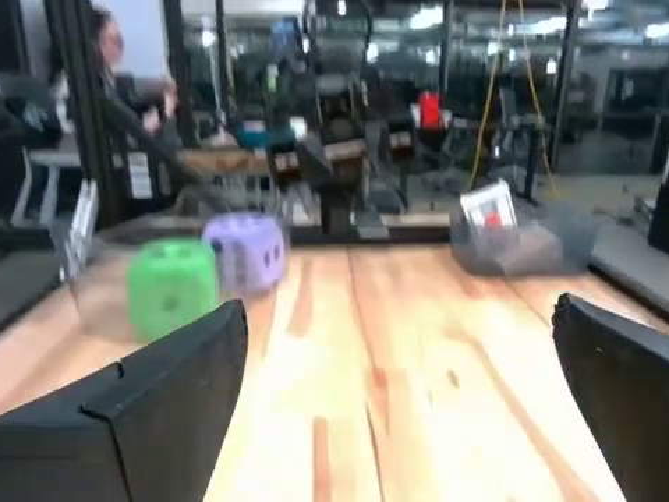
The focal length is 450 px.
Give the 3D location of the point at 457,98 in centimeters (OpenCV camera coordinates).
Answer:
(112.7, -138.9, 404.1)

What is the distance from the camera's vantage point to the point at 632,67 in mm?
4256

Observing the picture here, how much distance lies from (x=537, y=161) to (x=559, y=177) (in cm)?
52.6

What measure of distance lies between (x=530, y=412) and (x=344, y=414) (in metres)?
0.153

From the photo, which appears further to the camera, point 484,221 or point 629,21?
point 629,21

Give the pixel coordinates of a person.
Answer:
[108,63]

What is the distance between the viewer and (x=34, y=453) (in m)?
0.049

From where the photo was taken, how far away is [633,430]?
0.253 feet

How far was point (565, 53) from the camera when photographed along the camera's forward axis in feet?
13.718

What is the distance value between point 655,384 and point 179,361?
0.079m

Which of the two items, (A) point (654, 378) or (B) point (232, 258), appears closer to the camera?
(A) point (654, 378)

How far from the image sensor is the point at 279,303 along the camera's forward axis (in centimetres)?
55.8

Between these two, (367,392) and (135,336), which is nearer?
(367,392)

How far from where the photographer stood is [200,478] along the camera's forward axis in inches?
3.35

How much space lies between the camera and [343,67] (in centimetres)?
57.1

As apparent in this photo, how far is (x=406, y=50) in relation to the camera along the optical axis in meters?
3.945

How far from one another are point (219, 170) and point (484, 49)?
10.931 feet

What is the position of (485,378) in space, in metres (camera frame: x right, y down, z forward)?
(0.140, 0.118, 0.410)
